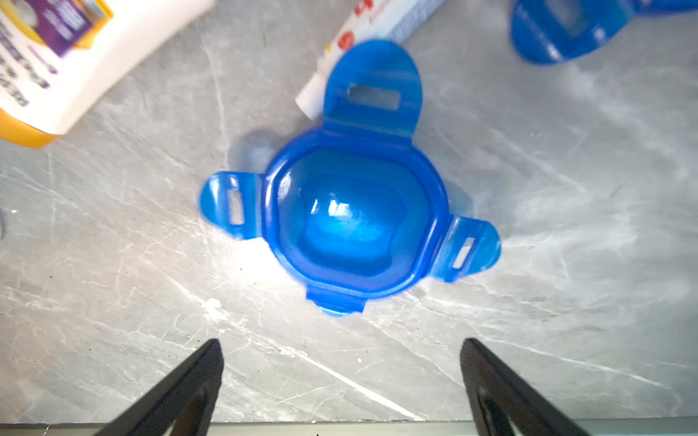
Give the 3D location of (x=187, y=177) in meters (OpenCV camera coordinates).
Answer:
(-0.081, -0.017, 0.128)

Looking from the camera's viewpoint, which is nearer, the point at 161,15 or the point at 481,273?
the point at 161,15

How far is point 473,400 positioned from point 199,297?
159mm

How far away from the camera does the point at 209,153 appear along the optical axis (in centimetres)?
12.2

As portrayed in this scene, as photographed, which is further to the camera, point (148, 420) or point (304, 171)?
point (304, 171)

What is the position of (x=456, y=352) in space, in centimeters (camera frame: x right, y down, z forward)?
(7.4, 8.4, 15.7)

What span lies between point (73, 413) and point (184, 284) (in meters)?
0.22

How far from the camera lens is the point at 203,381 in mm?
83

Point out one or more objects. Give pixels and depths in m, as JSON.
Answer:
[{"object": "blue clip-tab lid", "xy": [354, 219], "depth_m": 0.110}]

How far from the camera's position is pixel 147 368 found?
196 millimetres

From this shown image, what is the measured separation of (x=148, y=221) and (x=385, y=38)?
0.15 m

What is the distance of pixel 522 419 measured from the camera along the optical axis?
6.5 centimetres

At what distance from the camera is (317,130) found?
97 mm

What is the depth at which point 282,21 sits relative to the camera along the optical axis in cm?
9.8

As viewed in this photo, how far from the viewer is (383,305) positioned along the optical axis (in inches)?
5.84

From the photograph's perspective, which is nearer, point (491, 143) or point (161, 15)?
point (161, 15)

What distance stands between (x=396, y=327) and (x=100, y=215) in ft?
0.62

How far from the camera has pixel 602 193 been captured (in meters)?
0.11
